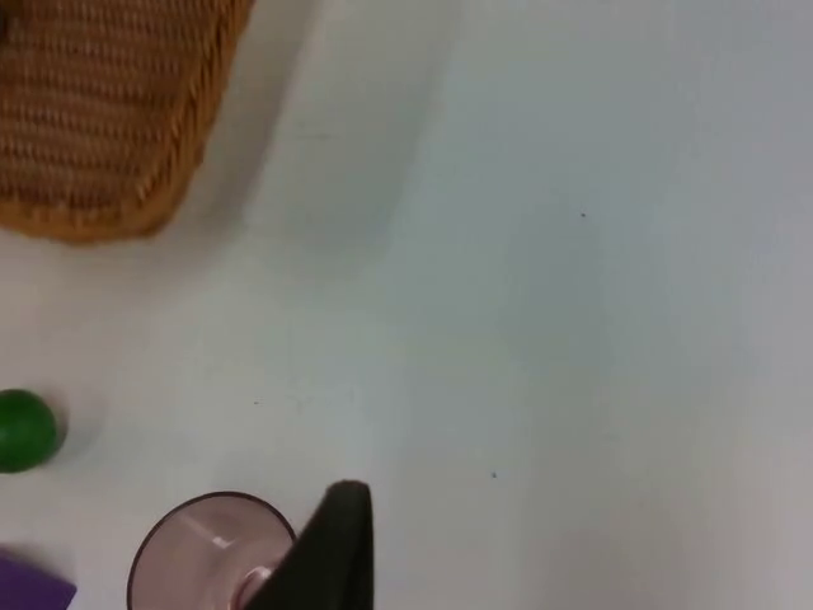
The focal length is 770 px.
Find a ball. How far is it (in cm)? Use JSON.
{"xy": [26, 431], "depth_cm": 40.6}
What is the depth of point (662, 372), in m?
0.421
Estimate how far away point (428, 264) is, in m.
0.464
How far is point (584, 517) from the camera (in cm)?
39.1
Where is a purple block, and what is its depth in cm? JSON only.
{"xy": [32, 591], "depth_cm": 38.7}
